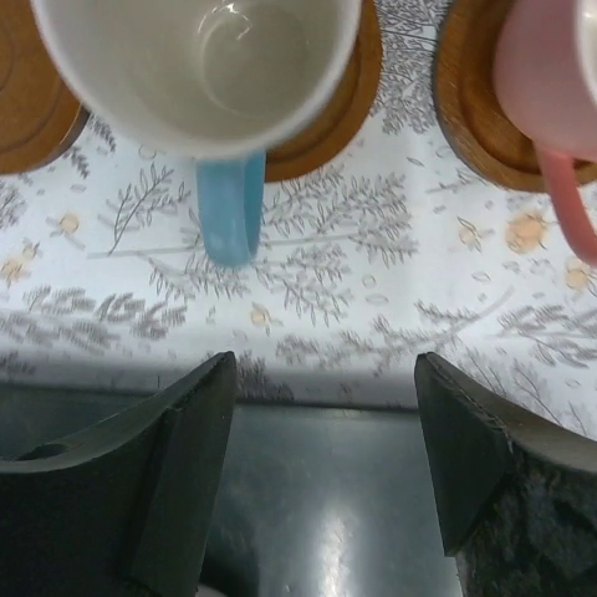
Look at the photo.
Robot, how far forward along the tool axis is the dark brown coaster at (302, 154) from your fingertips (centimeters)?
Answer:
roughly 11.7cm
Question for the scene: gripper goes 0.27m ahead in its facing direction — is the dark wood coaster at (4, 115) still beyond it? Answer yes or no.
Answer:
no
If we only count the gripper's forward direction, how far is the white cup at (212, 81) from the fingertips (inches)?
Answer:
roughly 5.4in
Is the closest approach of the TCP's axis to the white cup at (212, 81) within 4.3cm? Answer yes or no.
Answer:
no
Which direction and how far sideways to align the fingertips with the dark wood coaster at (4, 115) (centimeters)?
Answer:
15.0cm to the left
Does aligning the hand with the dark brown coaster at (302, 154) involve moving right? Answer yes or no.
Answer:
no
